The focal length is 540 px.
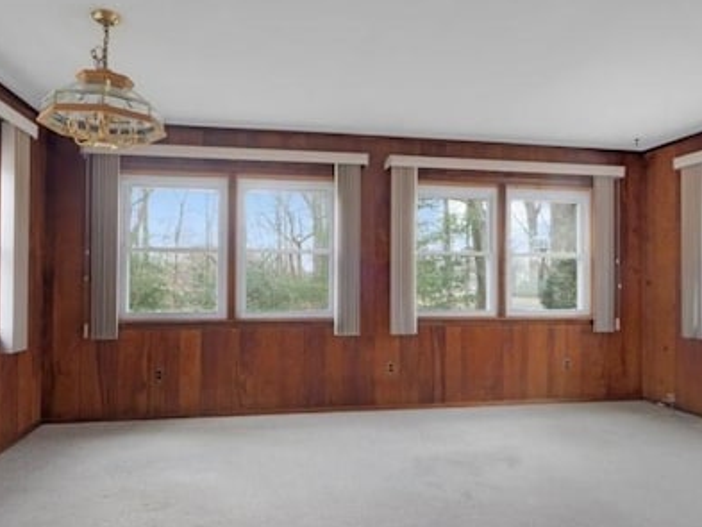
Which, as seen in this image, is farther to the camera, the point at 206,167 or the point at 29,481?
the point at 206,167

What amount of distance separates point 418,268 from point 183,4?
3.15m

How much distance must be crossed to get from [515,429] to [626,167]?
290cm

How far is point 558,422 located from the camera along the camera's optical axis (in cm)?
445

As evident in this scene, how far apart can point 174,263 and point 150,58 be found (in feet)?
6.36

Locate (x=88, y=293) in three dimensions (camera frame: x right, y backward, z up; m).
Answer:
(-2.14, -4.46, -0.25)

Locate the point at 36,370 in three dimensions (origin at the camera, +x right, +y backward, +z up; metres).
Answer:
(-2.49, -4.32, -0.85)

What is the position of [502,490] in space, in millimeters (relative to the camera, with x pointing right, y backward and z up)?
(852, -2998, -1272)

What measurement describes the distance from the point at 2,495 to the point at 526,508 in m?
2.79

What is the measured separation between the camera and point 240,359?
15.4 ft

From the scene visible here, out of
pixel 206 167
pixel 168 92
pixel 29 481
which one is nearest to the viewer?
pixel 29 481

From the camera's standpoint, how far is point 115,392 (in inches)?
178

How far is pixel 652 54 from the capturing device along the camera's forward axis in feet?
10.2

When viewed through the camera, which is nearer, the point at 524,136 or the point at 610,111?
the point at 610,111

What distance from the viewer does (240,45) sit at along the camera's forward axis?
3084 millimetres

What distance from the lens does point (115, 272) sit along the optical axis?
448cm

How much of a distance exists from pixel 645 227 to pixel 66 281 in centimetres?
532

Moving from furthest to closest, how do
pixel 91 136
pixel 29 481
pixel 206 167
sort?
pixel 206 167 > pixel 29 481 > pixel 91 136

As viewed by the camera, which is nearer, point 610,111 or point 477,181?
point 610,111

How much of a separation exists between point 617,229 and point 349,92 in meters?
3.10

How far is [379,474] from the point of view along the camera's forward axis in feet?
10.7

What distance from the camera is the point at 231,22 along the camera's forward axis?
2.81m

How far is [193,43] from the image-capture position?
3.07 meters
